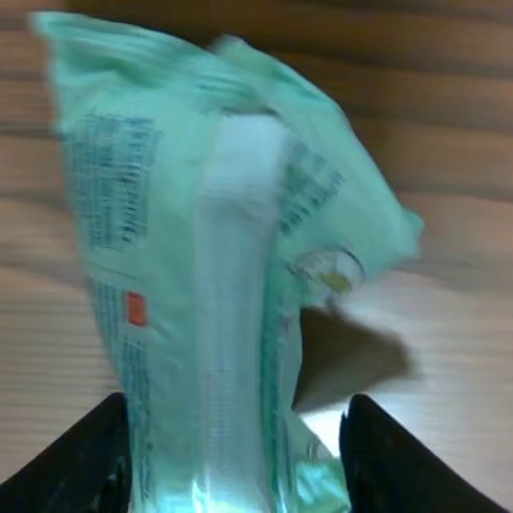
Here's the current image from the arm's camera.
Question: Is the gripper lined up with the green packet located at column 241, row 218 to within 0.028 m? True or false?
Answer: False.

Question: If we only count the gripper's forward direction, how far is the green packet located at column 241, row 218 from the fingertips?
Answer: 0.3 in.

